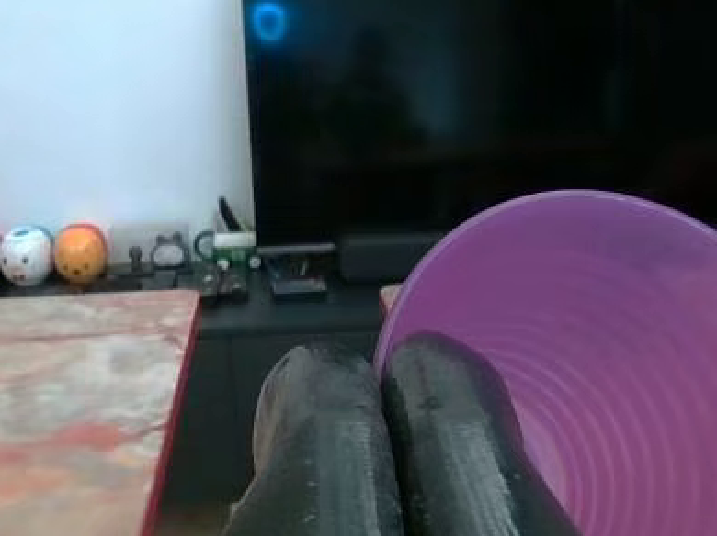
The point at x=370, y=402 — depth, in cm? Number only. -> 8.1
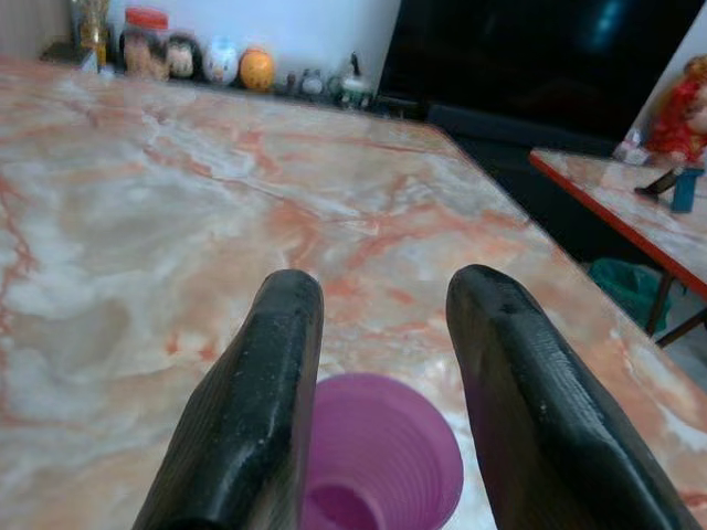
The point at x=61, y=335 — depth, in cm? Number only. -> 29.3
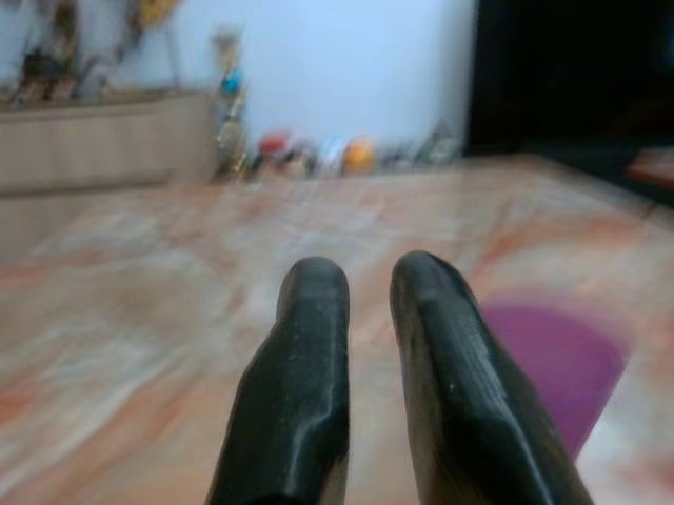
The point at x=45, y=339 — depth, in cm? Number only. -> 38.4
